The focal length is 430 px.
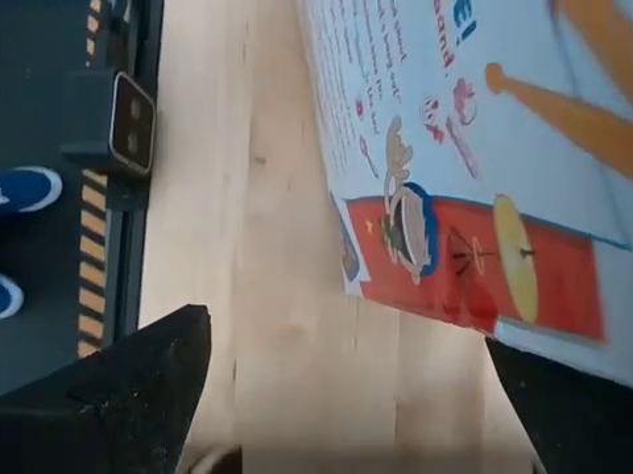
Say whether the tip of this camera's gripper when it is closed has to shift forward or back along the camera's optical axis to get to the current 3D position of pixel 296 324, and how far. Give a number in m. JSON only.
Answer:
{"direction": "forward", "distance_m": 0.136}

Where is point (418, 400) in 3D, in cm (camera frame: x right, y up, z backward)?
(5.8, -9.4, -24.4)

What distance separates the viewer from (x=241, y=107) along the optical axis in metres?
0.254

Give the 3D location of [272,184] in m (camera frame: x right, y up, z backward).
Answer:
(-0.026, 0.030, -0.251)

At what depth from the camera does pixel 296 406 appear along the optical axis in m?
0.241

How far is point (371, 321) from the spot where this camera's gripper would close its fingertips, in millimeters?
142

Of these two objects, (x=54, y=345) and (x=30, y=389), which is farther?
(x=54, y=345)

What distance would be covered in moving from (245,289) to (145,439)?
0.175 m

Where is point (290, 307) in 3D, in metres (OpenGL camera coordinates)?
(-0.015, -0.041, -0.245)

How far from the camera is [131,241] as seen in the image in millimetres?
244

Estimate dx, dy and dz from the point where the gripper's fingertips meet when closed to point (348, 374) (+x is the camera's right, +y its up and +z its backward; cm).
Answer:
(0.9, -5.9, -13.4)

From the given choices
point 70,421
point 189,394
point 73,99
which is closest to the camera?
point 70,421

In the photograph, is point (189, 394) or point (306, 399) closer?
point (189, 394)

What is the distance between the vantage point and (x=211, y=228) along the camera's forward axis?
24.7 centimetres

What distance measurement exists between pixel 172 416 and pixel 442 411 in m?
0.202

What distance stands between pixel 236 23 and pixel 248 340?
190 millimetres

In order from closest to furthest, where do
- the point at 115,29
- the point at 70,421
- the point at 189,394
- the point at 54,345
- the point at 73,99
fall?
the point at 70,421 → the point at 189,394 → the point at 73,99 → the point at 115,29 → the point at 54,345

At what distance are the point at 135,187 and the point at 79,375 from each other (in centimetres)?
19.7

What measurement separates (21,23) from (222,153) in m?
1.184

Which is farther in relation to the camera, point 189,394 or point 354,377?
point 354,377

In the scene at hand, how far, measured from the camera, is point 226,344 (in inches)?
9.53

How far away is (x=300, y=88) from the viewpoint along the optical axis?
0.839 feet

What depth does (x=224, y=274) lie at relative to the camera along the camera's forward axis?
24.5 centimetres

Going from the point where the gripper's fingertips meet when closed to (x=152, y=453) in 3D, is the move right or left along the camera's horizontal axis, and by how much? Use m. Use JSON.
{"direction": "left", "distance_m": 0.038}

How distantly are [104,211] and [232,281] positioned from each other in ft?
0.274

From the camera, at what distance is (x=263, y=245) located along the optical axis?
24.8 centimetres

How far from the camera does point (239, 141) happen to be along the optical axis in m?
0.252
